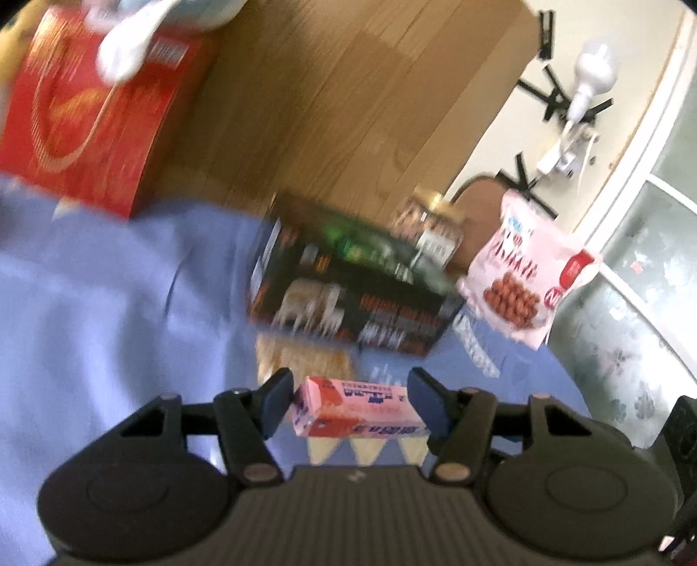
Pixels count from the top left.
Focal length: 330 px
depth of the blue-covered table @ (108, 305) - 18 cm.
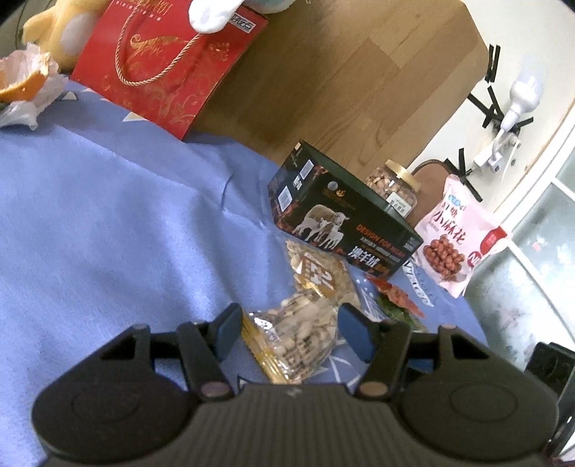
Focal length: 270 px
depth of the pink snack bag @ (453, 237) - 54 cm.
